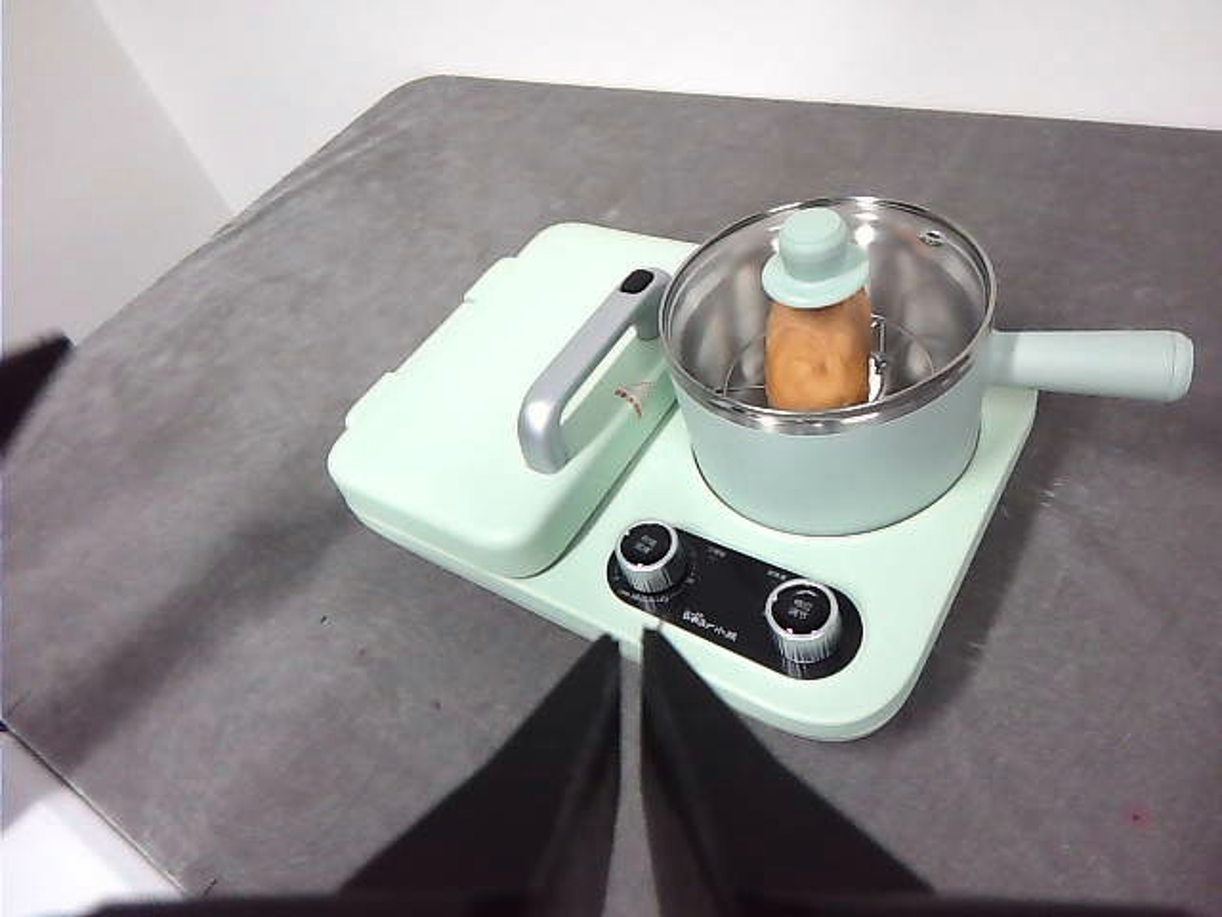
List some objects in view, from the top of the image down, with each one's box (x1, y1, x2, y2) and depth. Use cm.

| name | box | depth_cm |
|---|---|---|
| mint green pot | [659, 197, 1193, 535] | 41.6 |
| mint green electric cooker | [328, 197, 1191, 739] | 46.9 |
| glass pot lid | [661, 197, 995, 434] | 41.7 |
| brown bread | [766, 290, 873, 411] | 40.3 |

